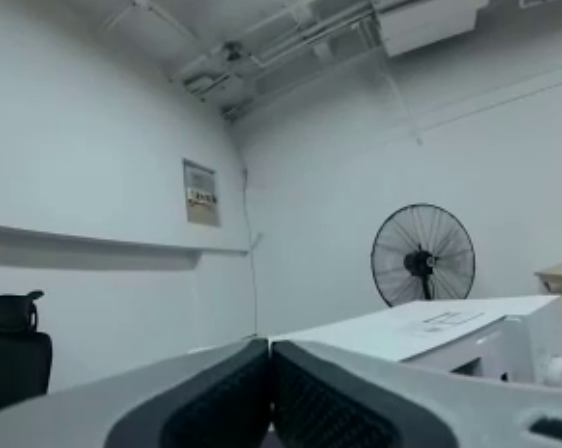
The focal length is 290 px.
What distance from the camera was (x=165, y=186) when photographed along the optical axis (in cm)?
210.7

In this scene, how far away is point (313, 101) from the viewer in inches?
114.78

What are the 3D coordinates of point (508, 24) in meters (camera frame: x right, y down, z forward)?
(2.294, -1.935, 2.088)

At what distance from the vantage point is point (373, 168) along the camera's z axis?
2601 millimetres

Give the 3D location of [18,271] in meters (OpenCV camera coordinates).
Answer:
(-1.303, 0.260, 1.145)

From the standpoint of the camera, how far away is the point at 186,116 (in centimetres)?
251.6

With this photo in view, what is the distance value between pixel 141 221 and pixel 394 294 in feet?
6.130

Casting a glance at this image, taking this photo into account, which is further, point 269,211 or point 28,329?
point 269,211

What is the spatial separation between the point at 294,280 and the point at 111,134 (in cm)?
202.3

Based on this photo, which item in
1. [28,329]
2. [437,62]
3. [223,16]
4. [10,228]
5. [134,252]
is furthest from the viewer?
[437,62]

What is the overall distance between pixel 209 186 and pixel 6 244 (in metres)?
1.734

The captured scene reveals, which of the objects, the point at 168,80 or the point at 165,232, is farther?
the point at 168,80

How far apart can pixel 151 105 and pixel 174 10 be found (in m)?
0.830

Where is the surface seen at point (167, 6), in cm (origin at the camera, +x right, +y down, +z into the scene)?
(-91.8, -175.7, 189.6)

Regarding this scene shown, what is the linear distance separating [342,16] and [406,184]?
1608 mm

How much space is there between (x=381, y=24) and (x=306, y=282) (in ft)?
7.846

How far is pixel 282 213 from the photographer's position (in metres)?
2.942

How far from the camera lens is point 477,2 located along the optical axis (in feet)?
5.892

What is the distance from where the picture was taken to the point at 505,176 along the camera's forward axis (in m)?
2.111

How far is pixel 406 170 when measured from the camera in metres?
2.475

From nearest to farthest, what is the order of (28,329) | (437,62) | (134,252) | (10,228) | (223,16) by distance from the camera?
(28,329) < (10,228) < (134,252) < (223,16) < (437,62)

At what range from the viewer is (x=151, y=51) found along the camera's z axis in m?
2.122

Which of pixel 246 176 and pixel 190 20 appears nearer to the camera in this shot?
pixel 190 20
